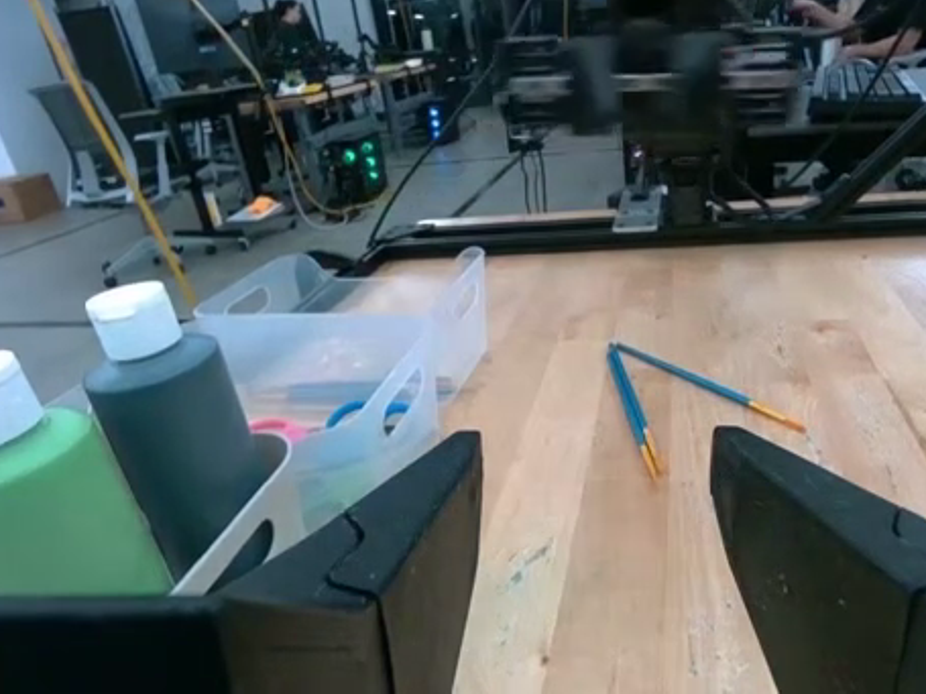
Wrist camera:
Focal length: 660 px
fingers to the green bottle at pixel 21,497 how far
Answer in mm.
From the fingertips, the distance to the green bottle at pixel 21,497 comes to 182mm.

